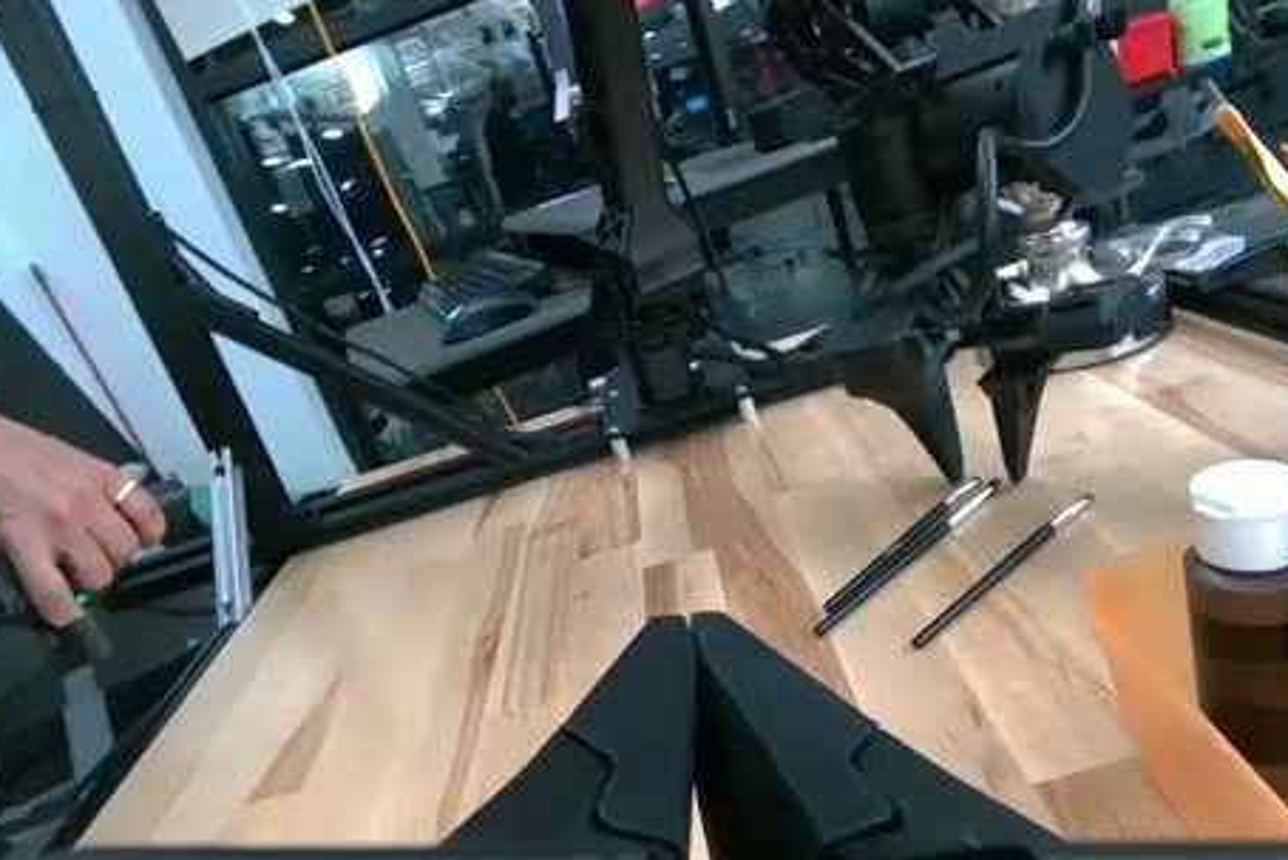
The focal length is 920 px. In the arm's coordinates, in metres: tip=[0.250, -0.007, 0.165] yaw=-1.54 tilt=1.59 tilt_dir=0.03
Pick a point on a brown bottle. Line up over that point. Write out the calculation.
Brown bottle: pixel (1255, 645)
Going straight down, the gripper lands: below the image
Offset right in the image ≈ 0.133 m
Offset up in the image ≈ 0.127 m
Image right, in the arm's axes = (cos(yaw), sin(yaw)) = (cos(-1.54), sin(-1.54)) = (0.031, -1.000)
Image up, in the arm's axes = (-sin(yaw), cos(yaw)) = (1.000, 0.031)
Move = offset right × image right + offset up × image up = 0.133 × (0.031, -1.000) + 0.127 × (1.000, 0.031) = (0.131, -0.129) m
New position = tip + move = (0.250, -0.007) + (0.131, -0.129) = (0.381, -0.136) m
Length of the move = √(0.131² + (-0.129)²) = 0.184 m
Lined up before the move (within 0.02 m)? 0.184 ≥ 0.02, so no
